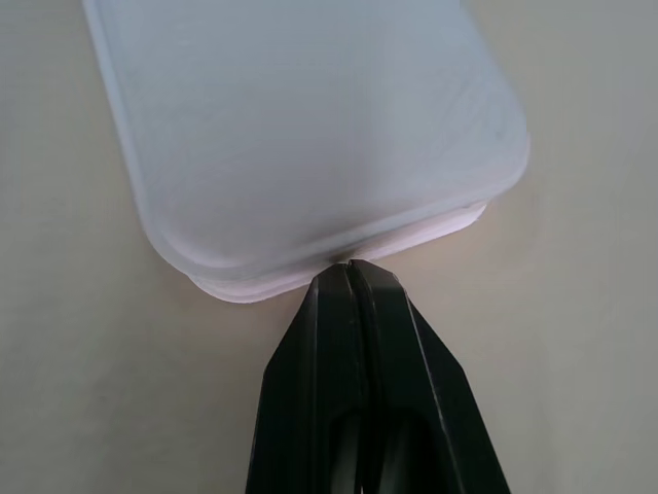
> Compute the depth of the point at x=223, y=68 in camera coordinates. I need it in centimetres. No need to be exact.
9 cm
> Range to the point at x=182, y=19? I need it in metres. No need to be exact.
0.10 m
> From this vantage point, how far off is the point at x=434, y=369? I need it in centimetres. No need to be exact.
6 cm
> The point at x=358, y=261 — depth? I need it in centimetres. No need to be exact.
8 cm
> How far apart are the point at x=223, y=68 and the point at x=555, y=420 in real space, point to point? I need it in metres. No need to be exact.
0.11 m
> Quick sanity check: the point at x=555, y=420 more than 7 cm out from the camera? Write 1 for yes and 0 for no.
1
